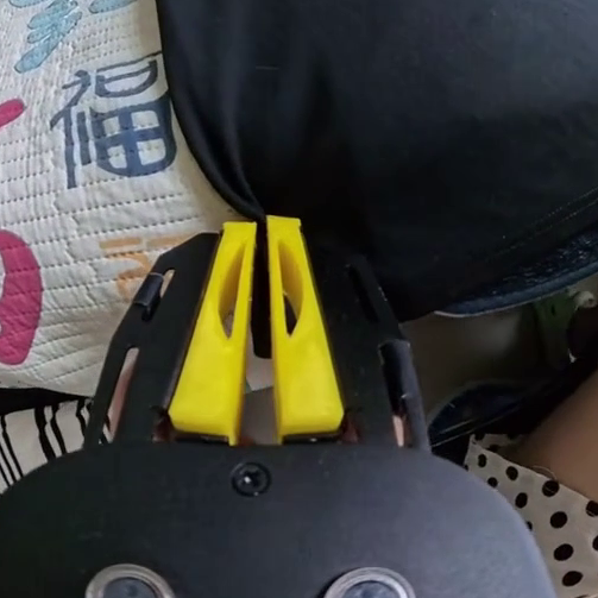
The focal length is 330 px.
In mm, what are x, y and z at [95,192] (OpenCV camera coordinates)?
(-114, -55, 157)

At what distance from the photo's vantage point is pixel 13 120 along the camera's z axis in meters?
0.148

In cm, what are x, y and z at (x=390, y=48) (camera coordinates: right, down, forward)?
(6.0, -14.5, 15.8)

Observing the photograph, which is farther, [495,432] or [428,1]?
[495,432]

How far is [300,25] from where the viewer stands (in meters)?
0.158

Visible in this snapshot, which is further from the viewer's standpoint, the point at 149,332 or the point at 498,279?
the point at 498,279

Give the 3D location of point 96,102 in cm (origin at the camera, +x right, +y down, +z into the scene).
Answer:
(-12.3, -11.4, 15.3)

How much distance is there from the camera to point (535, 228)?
0.569ft

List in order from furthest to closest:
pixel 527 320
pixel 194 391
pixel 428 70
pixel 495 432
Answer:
pixel 527 320
pixel 495 432
pixel 428 70
pixel 194 391

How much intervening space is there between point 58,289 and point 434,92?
9.91 inches

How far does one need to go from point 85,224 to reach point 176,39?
124 millimetres

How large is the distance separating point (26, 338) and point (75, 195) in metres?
0.106

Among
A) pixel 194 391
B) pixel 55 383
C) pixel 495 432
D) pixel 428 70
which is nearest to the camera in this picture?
pixel 194 391

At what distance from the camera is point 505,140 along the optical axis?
16.3cm

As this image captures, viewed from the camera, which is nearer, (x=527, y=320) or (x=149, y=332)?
(x=149, y=332)

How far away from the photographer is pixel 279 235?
0.359 ft

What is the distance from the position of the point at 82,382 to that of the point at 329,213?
0.680 feet

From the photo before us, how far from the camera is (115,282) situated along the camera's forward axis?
0.572 ft

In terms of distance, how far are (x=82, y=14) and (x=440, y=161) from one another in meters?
0.291

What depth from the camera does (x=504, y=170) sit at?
0.166m

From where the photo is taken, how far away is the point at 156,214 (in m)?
0.165

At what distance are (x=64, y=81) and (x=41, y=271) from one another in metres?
0.132

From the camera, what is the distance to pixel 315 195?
17.0cm
